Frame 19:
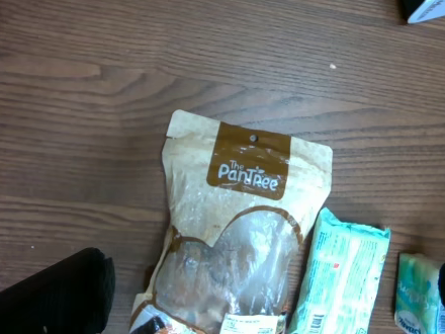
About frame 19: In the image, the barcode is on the right.
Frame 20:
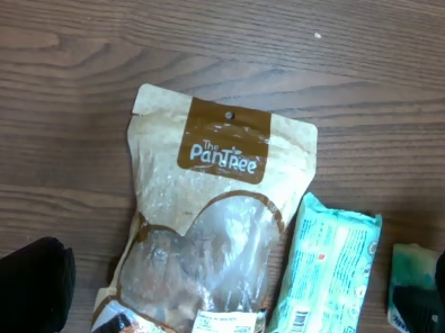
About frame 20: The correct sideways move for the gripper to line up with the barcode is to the right.
